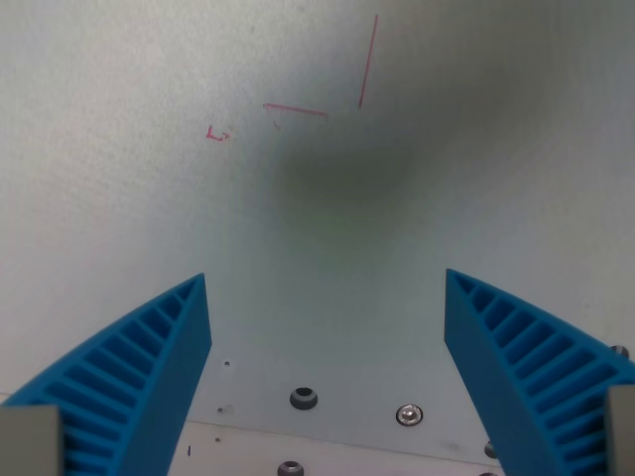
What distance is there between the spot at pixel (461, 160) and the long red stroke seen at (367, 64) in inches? 2.7 inches
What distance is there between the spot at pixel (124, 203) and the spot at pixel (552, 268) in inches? 9.2 inches
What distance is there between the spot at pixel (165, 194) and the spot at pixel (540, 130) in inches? 7.7 inches
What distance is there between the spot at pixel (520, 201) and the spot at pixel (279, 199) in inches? 5.0 inches
